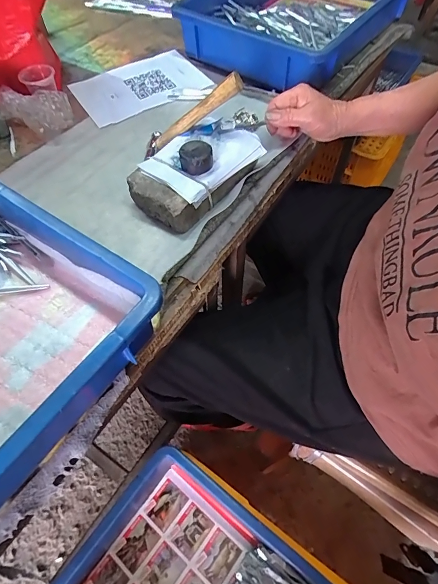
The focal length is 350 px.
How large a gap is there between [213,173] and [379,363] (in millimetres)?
268

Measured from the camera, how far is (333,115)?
430mm

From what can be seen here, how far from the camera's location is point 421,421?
0.298 meters

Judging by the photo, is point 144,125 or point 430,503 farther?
point 144,125

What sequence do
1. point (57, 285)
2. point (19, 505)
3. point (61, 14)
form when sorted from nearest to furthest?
1. point (19, 505)
2. point (57, 285)
3. point (61, 14)

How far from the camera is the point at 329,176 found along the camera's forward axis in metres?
0.985

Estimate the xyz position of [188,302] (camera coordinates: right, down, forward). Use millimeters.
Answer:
(-34, 11, 393)

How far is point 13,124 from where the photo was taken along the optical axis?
0.492 metres

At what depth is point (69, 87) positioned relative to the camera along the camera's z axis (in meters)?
0.544

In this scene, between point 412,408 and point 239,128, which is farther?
point 239,128

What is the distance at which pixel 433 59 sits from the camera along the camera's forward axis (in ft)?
4.105

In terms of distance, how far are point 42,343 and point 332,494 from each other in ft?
2.238

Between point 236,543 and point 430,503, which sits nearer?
point 430,503

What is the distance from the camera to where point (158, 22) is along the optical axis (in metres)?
0.658

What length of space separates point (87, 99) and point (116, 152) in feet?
0.419

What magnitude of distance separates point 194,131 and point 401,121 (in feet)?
0.824

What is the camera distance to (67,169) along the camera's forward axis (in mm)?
468

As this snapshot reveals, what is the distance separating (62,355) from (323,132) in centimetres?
40.1

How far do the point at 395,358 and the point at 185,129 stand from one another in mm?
357

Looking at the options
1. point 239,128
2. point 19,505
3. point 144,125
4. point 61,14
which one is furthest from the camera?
point 61,14

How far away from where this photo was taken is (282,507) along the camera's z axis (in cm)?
71.5

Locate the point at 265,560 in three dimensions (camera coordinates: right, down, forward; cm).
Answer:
(5.7, 33.1, 42.8)

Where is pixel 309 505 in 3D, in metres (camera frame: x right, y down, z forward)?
(0.188, 0.443, 0.718)
